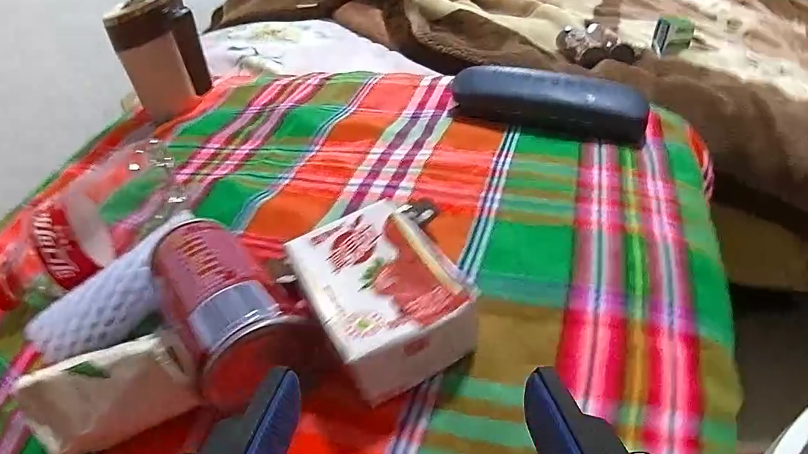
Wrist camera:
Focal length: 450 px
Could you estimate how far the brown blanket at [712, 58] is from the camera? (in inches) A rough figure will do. about 23 inches
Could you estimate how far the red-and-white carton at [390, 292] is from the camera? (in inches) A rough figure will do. about 6 inches
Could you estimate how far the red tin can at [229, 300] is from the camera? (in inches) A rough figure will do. about 6 inches
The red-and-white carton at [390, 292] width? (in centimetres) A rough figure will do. about 5 centimetres
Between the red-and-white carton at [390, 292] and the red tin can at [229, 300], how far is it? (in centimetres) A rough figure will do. about 6 centimetres
